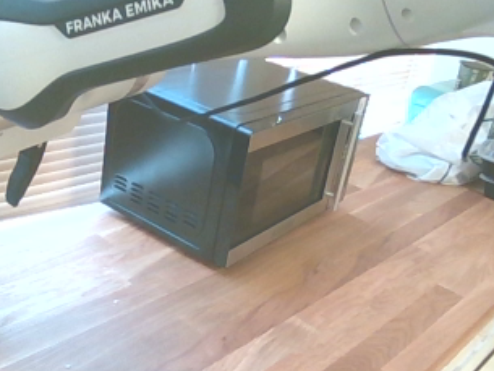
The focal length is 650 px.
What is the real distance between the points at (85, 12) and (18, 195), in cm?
38.1
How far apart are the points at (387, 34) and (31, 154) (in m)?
0.45
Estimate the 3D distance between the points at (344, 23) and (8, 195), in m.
0.50
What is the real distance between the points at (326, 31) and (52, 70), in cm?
18.5
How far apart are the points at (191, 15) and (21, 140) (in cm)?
34.0
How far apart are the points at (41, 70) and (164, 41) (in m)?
0.10
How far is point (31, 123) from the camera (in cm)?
47.8
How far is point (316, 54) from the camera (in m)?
0.41
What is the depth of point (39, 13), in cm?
43.4
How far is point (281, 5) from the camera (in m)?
0.38
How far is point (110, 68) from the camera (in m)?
0.42
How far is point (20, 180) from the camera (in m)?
0.74
